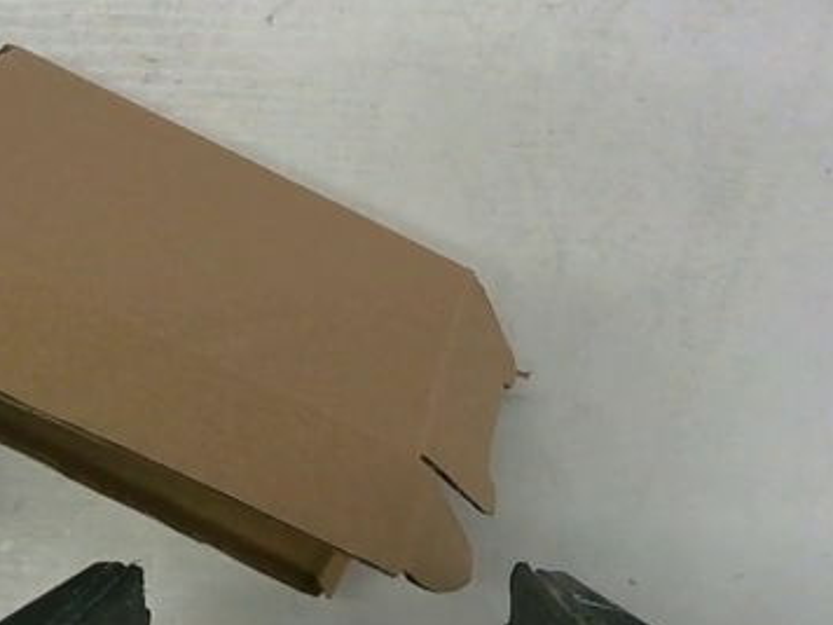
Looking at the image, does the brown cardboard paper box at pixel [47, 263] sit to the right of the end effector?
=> No.
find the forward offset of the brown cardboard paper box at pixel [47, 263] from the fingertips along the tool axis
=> Roughly 2 in ahead of the tips.
